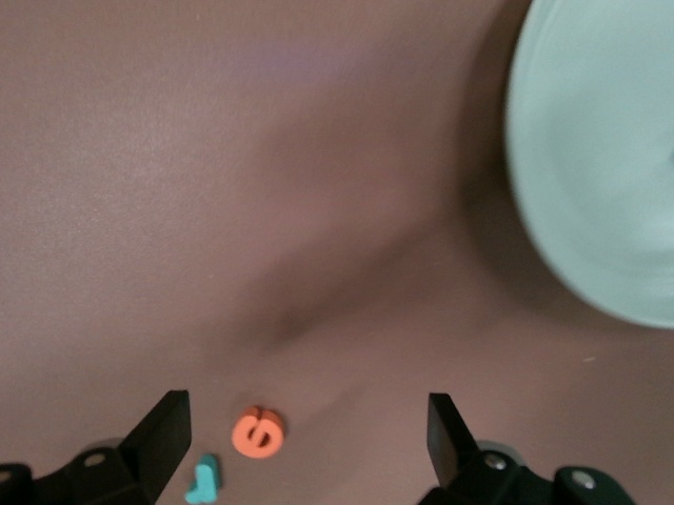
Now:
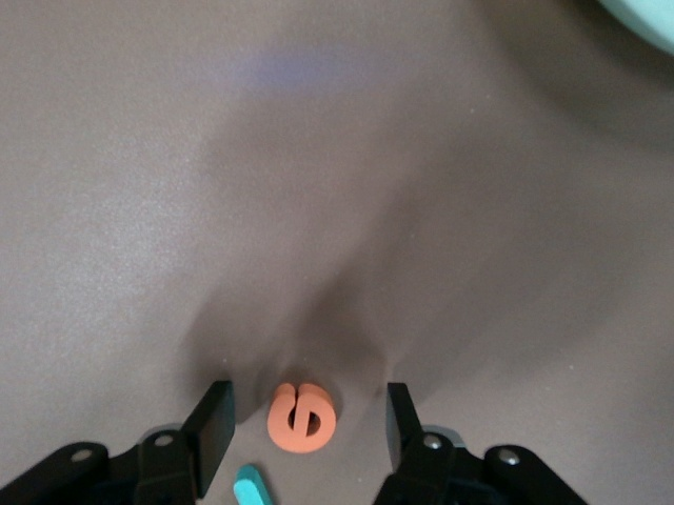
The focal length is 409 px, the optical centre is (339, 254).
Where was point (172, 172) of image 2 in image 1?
[213, 245]
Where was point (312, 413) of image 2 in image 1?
[266, 433]
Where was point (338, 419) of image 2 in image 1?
[285, 440]
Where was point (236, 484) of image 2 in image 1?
[198, 466]
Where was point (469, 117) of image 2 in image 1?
[434, 261]
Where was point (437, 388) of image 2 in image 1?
[361, 435]
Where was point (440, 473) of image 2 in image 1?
on the gripper
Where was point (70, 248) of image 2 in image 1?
[123, 278]
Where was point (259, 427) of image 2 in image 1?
[226, 432]
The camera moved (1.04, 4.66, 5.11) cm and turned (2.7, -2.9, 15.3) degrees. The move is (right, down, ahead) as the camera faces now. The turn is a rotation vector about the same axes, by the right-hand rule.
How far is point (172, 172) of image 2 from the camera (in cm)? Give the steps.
In image 1: (213, 245)
Lens distortion: small
Corrected for the turn = (213, 245) rotated by (-2.7, 2.9, -15.3) degrees = (239, 294)
Parallax in y = 294 - 172 = 122 px
Pixels from centre = 294 - 254 = 40 px
Depth = (focal length * move down - pixels from centre * move ahead) / parallax = (409 * 4.66 - 40 * 5.11) / 122 = (1905.94 - 204.4) / 122 = 1701.54 / 122 = 13.9 cm
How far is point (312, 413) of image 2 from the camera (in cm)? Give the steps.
In image 1: (266, 433)
Lens distortion: small
Corrected for the turn = (266, 433) rotated by (-2.7, 2.9, -15.3) degrees = (339, 466)
Parallax in y = 466 - 413 = 53 px
Pixels from centre = 466 - 254 = 212 px
Depth = (focal length * move down - pixels from centre * move ahead) / parallax = (409 * 4.66 - 212 * 5.11) / 53 = (1905.94 - 1083.32) / 53 = 822.62 / 53 = 15.5 cm
